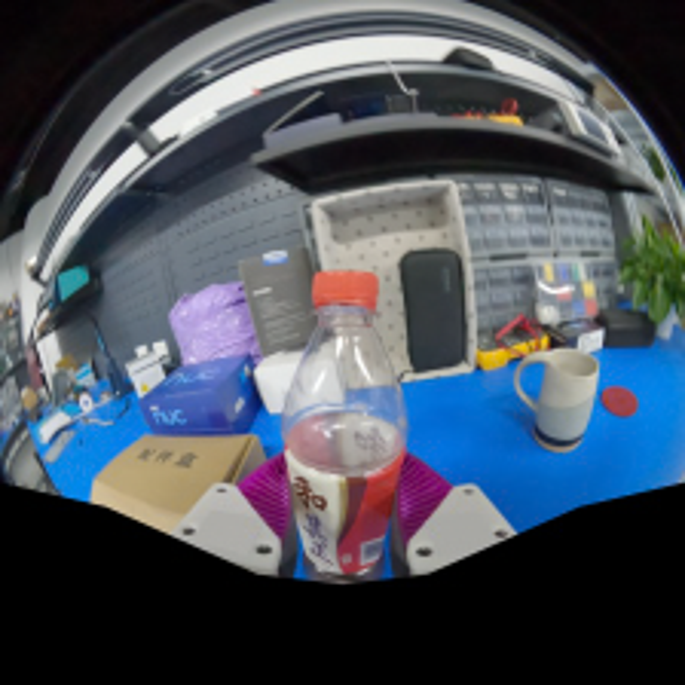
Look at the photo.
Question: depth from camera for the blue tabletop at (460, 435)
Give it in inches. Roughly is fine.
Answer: 12in.

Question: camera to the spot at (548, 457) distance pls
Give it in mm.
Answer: 218mm.

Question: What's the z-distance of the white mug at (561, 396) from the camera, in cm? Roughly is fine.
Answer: 21cm.

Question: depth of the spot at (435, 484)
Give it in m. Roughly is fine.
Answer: 0.10m.

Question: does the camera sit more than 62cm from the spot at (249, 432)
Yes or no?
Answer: No.

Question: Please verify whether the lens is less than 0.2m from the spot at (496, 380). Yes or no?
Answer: No.

